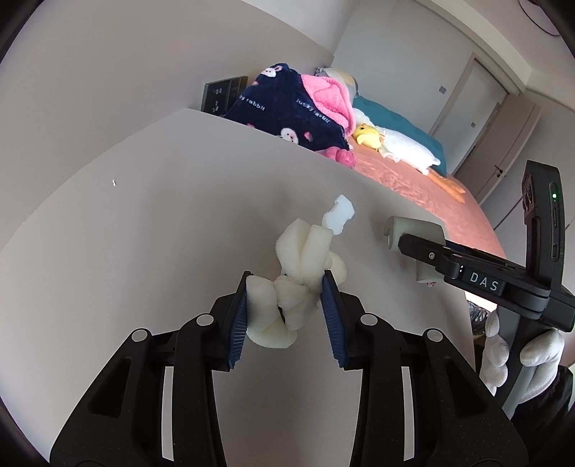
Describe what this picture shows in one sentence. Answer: Black robotic fingers with pale tips reach over a plain grey tabletop, with colorful fabric and soft items piled on a pink surface in the background.
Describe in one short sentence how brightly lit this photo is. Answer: The scene is brightly and fairly evenly lit.
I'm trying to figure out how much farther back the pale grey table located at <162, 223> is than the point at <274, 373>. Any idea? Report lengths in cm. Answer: About 4.4 centimetres
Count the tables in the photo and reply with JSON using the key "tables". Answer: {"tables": 1}
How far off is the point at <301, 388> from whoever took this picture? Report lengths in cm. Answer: About 11.1 centimetres
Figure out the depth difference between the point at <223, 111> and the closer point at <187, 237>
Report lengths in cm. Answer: About 27.1 centimetres
